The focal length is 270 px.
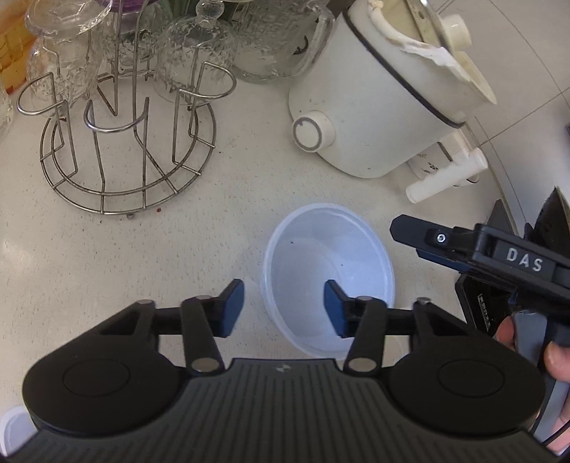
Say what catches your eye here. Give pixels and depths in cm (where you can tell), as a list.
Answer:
- pale translucent plastic bowl [330,271]: 23.8 cm
- wire glass rack [121,125]

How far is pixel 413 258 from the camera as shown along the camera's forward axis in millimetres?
298

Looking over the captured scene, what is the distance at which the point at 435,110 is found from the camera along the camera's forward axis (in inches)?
7.04

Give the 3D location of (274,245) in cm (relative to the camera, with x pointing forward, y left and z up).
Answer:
(17.2, 0.6, -1.4)

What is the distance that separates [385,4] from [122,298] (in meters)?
0.297

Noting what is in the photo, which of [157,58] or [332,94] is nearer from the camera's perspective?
[157,58]

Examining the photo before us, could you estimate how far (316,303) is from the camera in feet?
0.727

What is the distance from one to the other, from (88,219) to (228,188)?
119mm

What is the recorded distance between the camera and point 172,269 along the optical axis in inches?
7.10

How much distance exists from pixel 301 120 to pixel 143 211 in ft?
0.524

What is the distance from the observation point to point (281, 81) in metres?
0.299

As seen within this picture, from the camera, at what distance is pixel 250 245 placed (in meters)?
0.213

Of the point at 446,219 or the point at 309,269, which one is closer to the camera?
the point at 309,269

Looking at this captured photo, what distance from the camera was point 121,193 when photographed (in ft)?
0.560

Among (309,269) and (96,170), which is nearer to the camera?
(96,170)

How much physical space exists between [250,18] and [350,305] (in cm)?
27.1

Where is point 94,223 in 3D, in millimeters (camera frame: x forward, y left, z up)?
(163, 142, 0)

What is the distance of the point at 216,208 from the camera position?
0.211 meters
